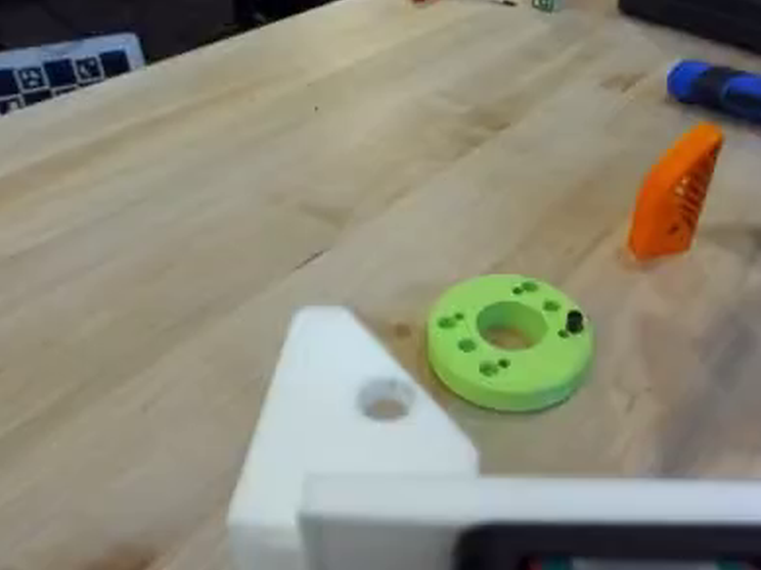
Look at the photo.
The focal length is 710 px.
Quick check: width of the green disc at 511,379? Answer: 8.6 cm
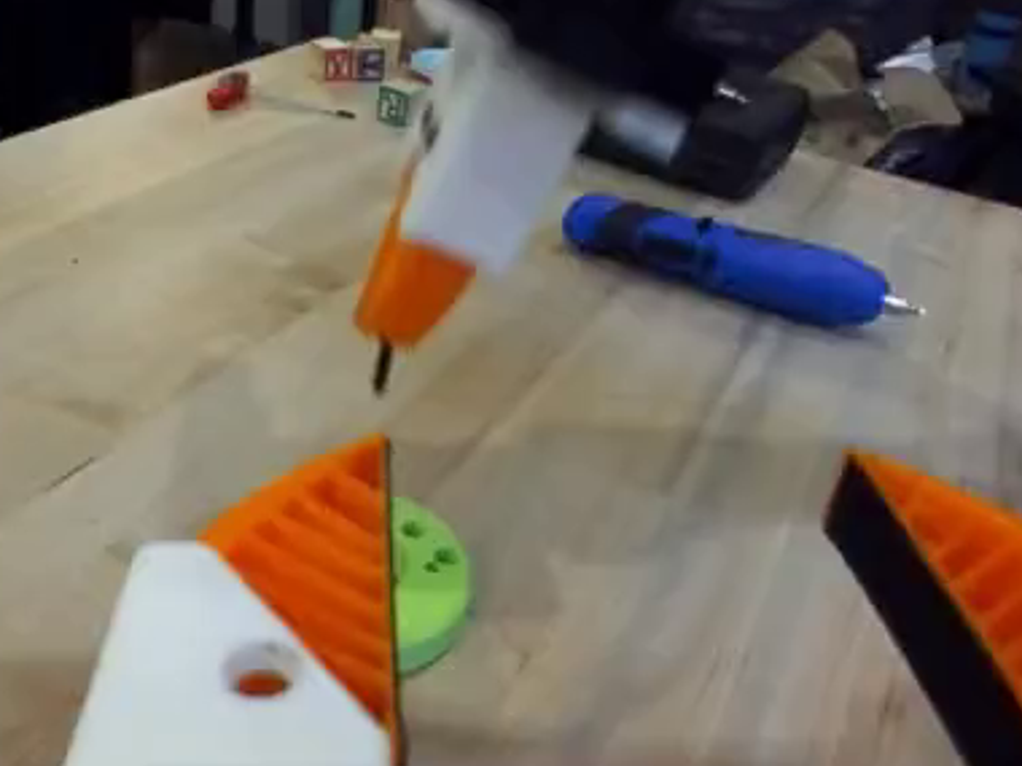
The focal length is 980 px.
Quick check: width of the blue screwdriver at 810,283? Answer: 4.1 cm
